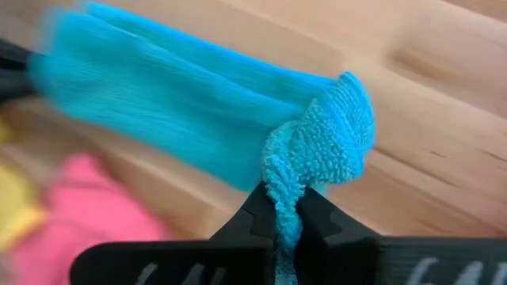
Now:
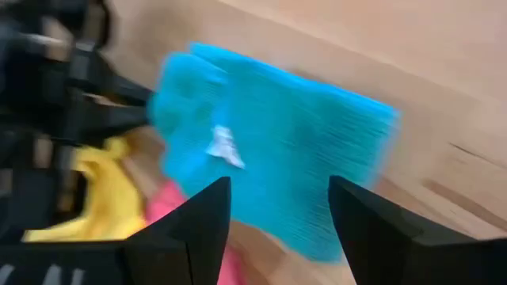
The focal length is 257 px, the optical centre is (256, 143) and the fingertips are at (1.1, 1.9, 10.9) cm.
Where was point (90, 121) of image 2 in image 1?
out of view
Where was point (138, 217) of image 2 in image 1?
[33, 207]
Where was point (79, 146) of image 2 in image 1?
out of view
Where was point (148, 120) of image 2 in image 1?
[36, 90]
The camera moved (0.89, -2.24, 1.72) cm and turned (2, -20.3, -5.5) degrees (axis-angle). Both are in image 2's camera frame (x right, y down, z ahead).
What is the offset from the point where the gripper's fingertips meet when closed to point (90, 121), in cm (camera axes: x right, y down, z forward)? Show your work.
In image 1: out of view, so can't triangulate
Depth ≈ 18.5 cm
Right of the camera = (x - centre x) · depth / focal length = (90 - 256) · 18.5 / 257 = -11.9 cm
Down from the camera = (y - centre y) · depth / focal length = (121 - 143) · 18.5 / 257 = -1.6 cm
From the fingertips = (right, down, depth) - fingertips = (-11.9, -1.6, 18.5) - (1.1, 1.9, 10.9) = (-13.0, -3.5, 7.6) cm
If I closed now, would that point be between the fingertips? no
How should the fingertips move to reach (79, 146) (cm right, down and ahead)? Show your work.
In image 1: out of view, so can't triangulate
Depth ≈ 18.5 cm
Right of the camera ≈ -12.9 cm
Down from the camera ≈ 0.2 cm
From the fingertips = (right, down, depth) - fingertips = (-12.9, 0.2, 18.5) - (1.1, 1.9, 10.9) = (-14.0, -1.7, 7.6) cm
If I closed now, would that point be between the fingertips? no
